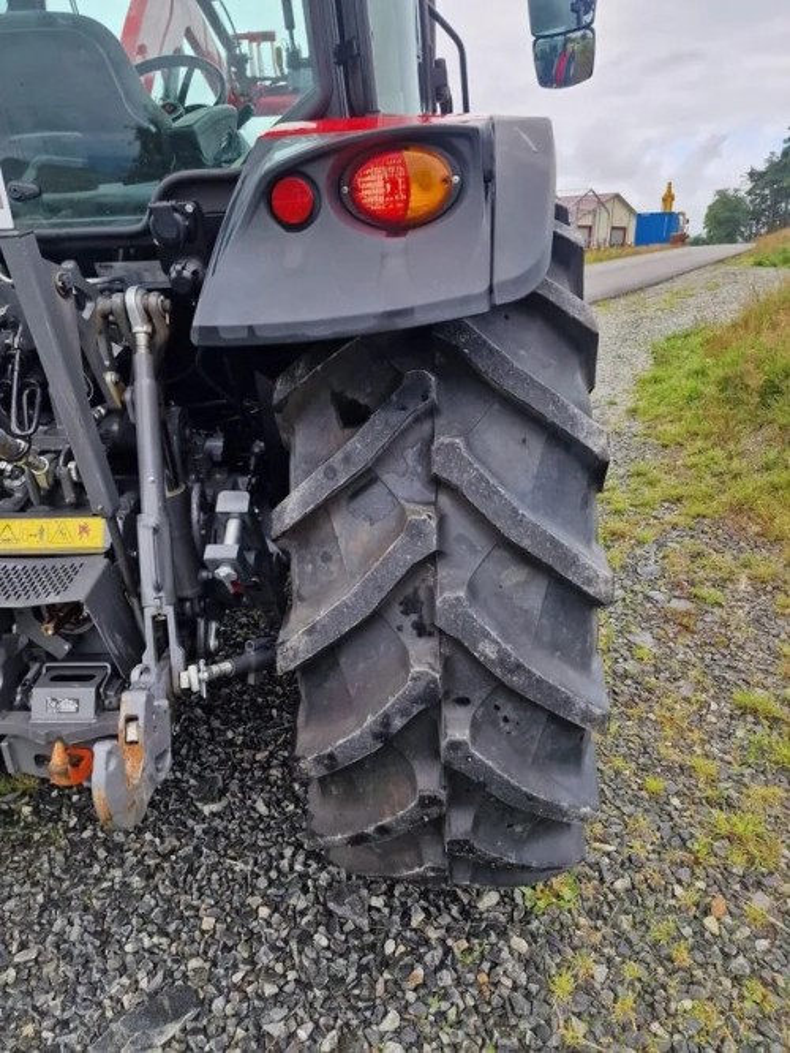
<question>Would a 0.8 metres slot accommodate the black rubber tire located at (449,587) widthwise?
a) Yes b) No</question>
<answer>a</answer>
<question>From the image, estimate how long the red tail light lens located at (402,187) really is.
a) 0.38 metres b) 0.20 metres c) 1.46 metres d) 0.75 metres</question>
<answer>b</answer>
